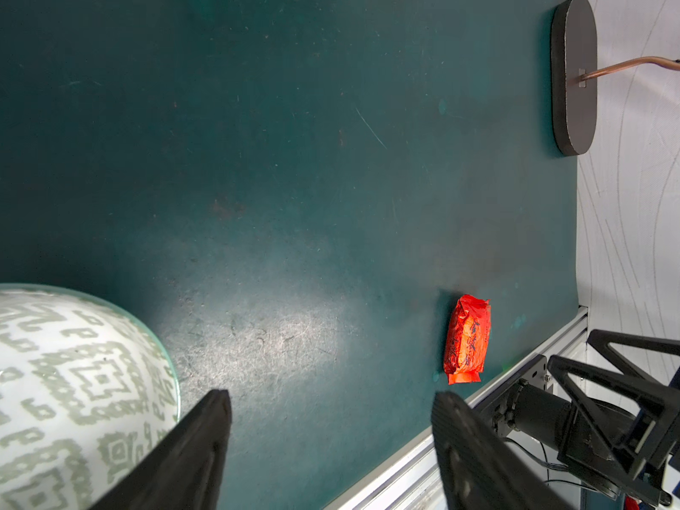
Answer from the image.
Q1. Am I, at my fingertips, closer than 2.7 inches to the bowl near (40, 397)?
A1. nope

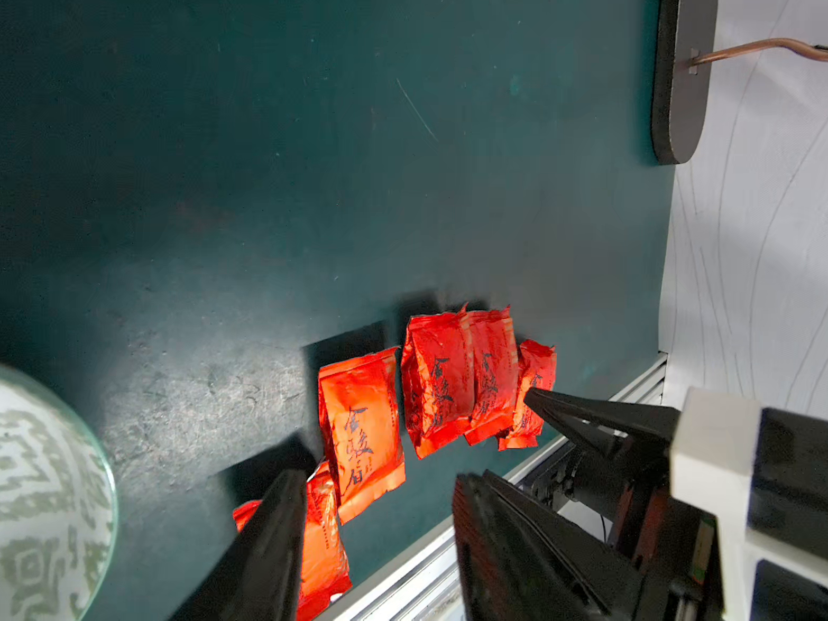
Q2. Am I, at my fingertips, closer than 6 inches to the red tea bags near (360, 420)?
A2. yep

